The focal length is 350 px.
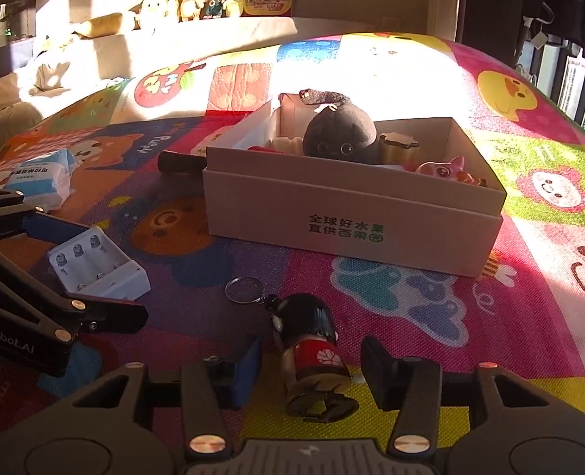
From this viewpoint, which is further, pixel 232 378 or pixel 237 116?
pixel 237 116

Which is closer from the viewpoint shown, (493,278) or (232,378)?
(232,378)

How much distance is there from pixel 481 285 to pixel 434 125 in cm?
20.4

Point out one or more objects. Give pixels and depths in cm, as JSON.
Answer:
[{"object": "doll keychain", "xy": [310, 342], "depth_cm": 12.1}]

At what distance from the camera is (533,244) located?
0.26 meters

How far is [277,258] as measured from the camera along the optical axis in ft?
0.76

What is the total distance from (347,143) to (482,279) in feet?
0.51

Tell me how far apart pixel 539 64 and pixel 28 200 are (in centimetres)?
425.7

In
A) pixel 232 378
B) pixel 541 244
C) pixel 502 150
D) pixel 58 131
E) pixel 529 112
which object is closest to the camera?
pixel 232 378

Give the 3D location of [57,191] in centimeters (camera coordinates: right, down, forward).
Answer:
(-21.8, -4.6, 26.6)

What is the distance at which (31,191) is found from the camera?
251 mm

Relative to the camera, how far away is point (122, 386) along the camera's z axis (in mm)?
77

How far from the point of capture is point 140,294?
0.638 feet

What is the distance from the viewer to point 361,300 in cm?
20.1

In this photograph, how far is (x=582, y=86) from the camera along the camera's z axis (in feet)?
7.23

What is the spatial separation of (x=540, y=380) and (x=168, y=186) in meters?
0.34

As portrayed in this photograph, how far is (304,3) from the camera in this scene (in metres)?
1.40

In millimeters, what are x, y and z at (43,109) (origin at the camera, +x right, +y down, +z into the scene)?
(-1169, -617, 1226)
